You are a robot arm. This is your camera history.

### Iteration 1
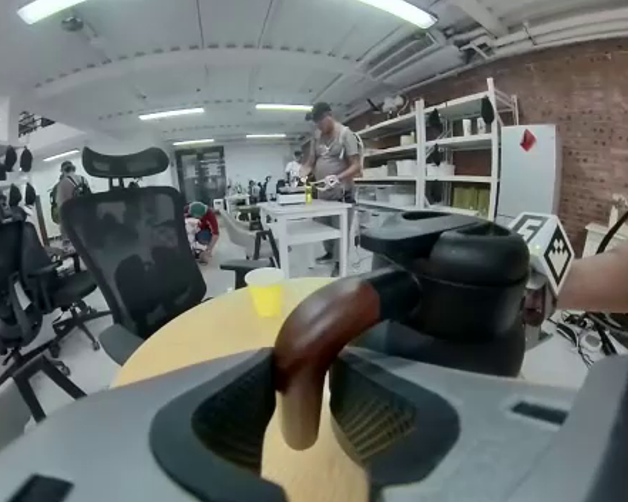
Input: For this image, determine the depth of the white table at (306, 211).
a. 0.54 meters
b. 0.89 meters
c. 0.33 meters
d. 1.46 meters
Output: d. 1.46 meters
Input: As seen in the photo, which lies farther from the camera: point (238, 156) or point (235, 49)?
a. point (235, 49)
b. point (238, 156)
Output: b. point (238, 156)

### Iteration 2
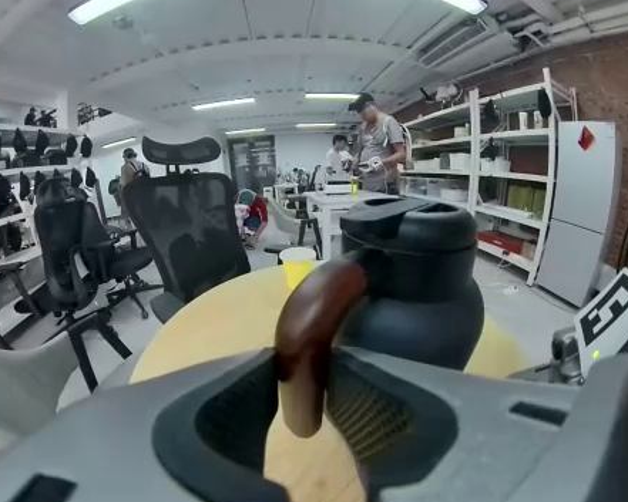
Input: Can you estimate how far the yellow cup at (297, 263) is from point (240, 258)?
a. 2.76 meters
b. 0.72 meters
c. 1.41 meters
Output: b. 0.72 meters
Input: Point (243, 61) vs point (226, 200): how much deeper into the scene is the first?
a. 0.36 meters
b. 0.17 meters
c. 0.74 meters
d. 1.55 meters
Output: d. 1.55 meters
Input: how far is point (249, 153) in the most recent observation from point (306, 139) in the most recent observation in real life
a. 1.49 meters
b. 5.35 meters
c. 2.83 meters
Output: a. 1.49 meters
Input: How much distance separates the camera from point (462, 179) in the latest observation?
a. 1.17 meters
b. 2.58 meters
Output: b. 2.58 meters
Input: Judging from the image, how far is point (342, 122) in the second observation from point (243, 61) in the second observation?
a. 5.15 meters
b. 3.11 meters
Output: b. 3.11 meters
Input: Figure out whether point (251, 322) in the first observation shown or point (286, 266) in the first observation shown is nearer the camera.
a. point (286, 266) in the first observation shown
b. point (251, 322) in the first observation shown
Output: b. point (251, 322) in the first observation shown
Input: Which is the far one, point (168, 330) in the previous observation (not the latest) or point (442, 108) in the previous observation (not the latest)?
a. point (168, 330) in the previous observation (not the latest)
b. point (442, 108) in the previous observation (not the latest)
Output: b. point (442, 108) in the previous observation (not the latest)
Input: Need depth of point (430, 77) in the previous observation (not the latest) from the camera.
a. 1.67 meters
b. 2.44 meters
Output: b. 2.44 meters
